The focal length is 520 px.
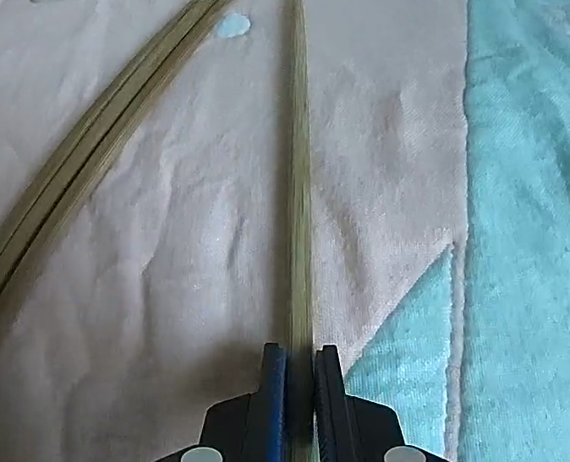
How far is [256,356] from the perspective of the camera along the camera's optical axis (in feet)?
0.432

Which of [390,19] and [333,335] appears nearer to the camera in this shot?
[333,335]

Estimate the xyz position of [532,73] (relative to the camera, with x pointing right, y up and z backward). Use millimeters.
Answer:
(101, 65, -190)

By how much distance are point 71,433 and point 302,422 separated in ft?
0.198

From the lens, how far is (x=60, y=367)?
13.2 cm

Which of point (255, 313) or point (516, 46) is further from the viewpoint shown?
point (516, 46)

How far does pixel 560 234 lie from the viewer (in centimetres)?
14.5

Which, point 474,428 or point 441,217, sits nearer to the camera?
point 474,428

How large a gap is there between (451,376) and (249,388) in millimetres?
51

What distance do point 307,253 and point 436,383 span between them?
51 millimetres

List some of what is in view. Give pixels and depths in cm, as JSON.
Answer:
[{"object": "single chopstick", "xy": [297, 162], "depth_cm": 16.6}, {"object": "towel", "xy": [464, 12], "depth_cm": 22.1}]

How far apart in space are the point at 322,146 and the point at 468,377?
89 millimetres

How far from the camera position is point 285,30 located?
8.56 inches

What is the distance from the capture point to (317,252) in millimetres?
149

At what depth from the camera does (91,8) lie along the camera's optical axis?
24.8 centimetres

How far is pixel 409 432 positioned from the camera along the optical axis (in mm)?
117

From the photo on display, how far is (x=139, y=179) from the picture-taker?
0.170 metres

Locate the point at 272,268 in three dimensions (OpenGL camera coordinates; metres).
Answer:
(-0.003, -0.010, -0.147)
